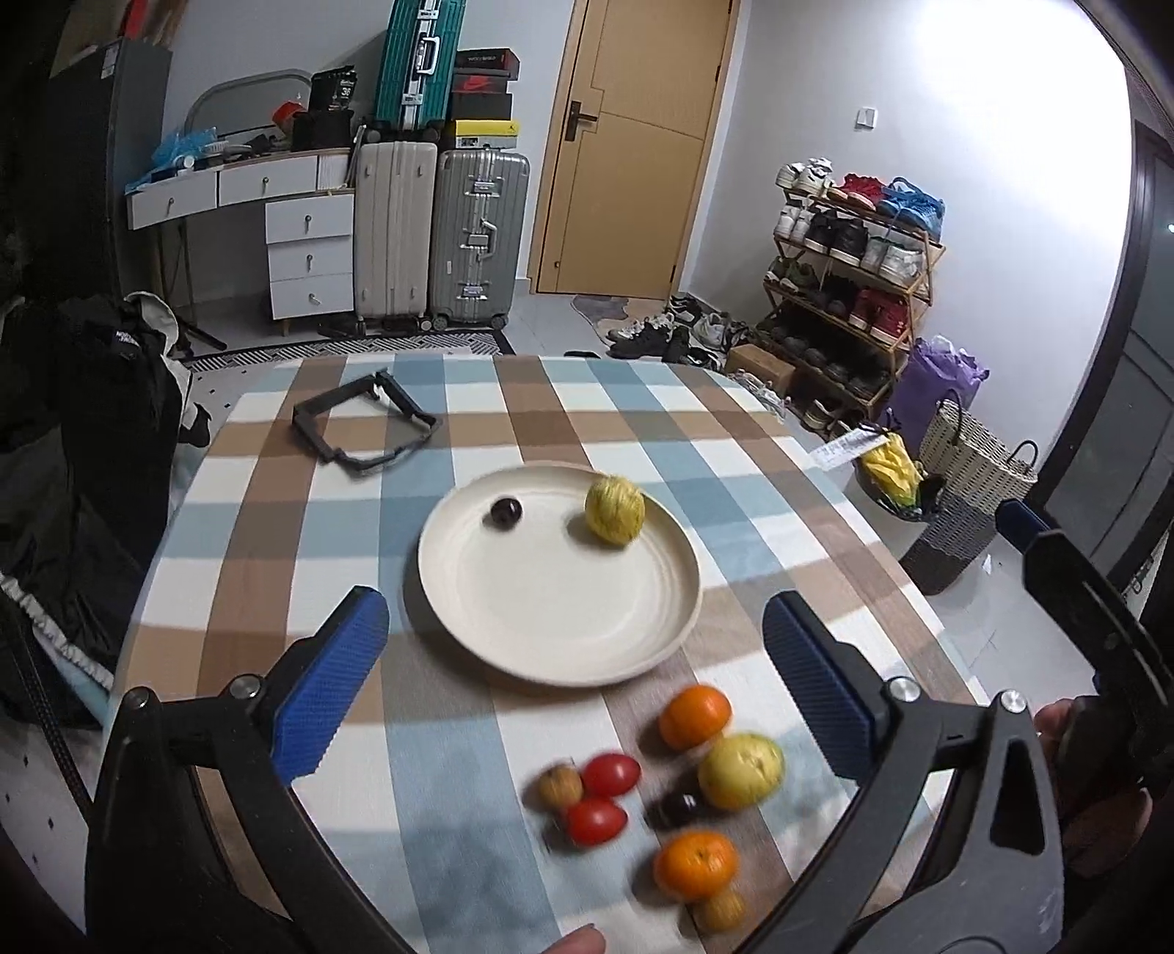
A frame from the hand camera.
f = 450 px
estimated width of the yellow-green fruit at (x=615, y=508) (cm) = 5.1
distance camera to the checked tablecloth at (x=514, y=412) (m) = 0.492
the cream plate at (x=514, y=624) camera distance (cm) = 28.0
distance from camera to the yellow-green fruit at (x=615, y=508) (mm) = 333
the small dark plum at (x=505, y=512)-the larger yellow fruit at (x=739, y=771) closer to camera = larger yellow fruit
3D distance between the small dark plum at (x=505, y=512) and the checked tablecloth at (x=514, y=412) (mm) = 181
